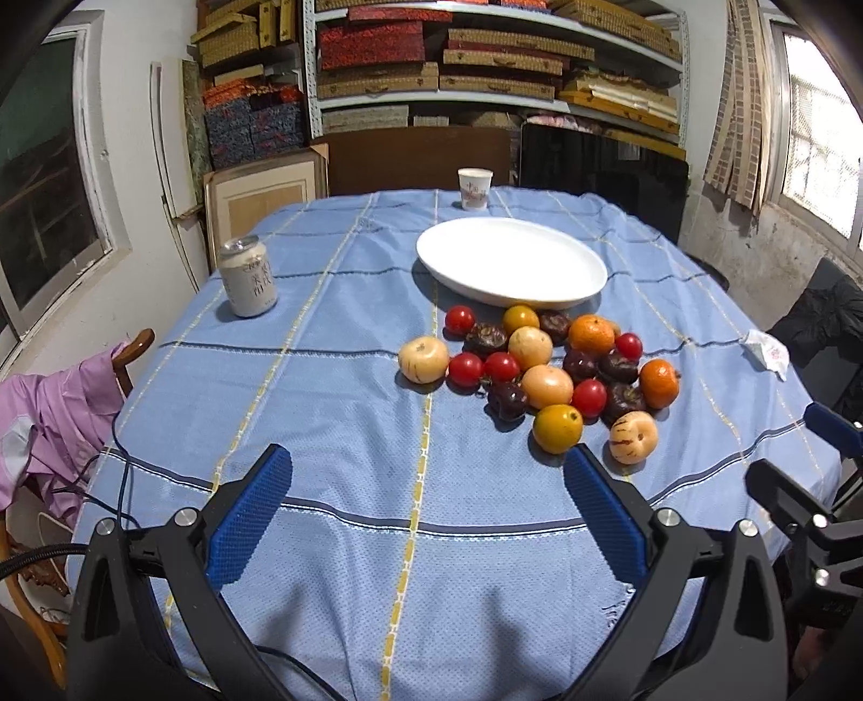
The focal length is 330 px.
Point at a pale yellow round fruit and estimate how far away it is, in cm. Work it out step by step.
Pixel: (424, 358)
Edge pixels: (399, 366), (448, 354)
Size in pixels = √((448 − 399)² + (366 − 354)²) = 50 px
Actual size ≈ 4.2 cm
Distance from the camera = focal length × actual size ÷ size in pixels = 330 × 4.2 ÷ 50 = 27.7 cm
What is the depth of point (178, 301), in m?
1.226
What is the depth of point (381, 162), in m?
1.289
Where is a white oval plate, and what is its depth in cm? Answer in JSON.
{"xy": [499, 261], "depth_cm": 45.2}
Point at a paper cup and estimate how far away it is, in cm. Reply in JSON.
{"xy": [474, 181], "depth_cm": 60.4}
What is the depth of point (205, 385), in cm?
28.3
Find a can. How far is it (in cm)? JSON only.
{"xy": [244, 263], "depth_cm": 32.8}
